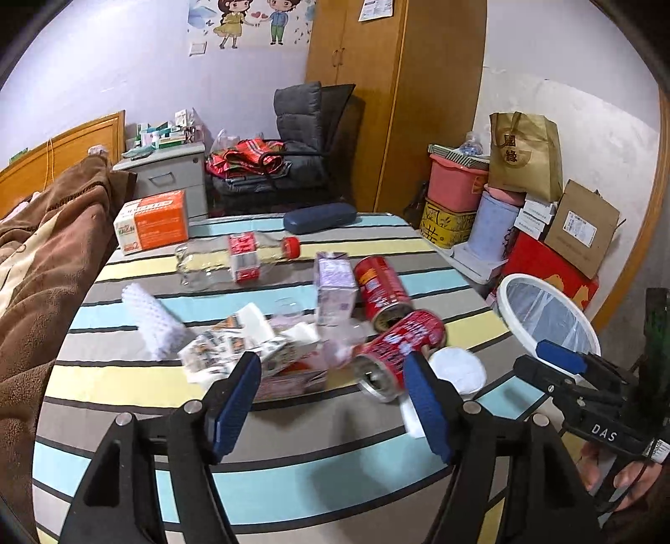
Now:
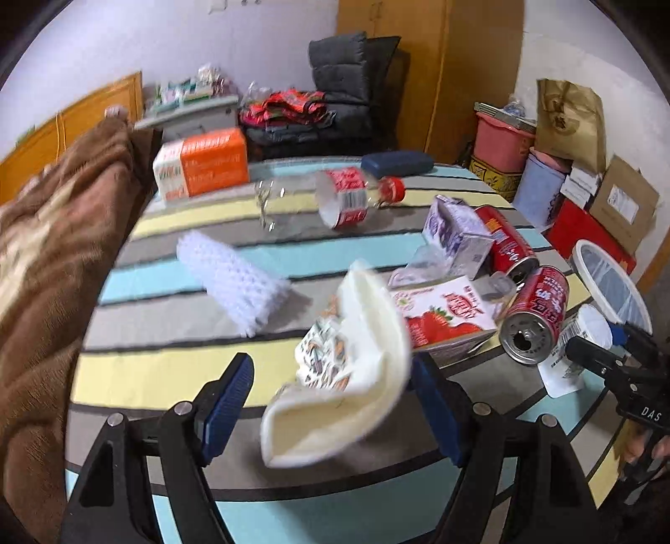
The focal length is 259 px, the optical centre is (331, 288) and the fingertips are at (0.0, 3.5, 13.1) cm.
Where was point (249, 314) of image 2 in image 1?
[156, 347]
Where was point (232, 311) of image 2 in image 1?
[149, 344]
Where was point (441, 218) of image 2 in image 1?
[317, 272]
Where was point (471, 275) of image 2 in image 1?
[338, 322]
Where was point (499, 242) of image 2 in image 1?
[370, 291]
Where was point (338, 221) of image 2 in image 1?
[237, 278]
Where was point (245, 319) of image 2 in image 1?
[154, 349]
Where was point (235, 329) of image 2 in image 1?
[150, 356]
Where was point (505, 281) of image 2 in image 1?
[360, 327]
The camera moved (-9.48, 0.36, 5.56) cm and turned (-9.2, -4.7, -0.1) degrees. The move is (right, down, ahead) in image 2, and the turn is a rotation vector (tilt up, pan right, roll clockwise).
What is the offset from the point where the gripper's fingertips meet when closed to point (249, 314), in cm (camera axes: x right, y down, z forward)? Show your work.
Same point in image 1: (156, 347)
Lens distortion: too large to triangulate
Depth by eye ~ 16.3 cm
Right of the camera ~ -5.4 cm
Down from the camera ~ 1.7 cm
Offset = (right, down, depth) - fingertips = (-5.4, 1.7, 16.3) - (0.0, 3.5, 13.1) = (-5.4, -1.8, 3.2) cm
Between the fingers? no
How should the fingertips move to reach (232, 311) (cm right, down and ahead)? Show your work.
Same point in image 1: (149, 344)
Lens distortion: too large to triangulate
Depth by eye ~ 17.0 cm
Right of the camera ~ -6.9 cm
Down from the camera ~ 1.6 cm
Offset = (right, down, depth) - fingertips = (-6.9, 1.6, 17.0) - (0.0, 3.5, 13.1) = (-6.9, -1.9, 3.9) cm
Between the fingers? no
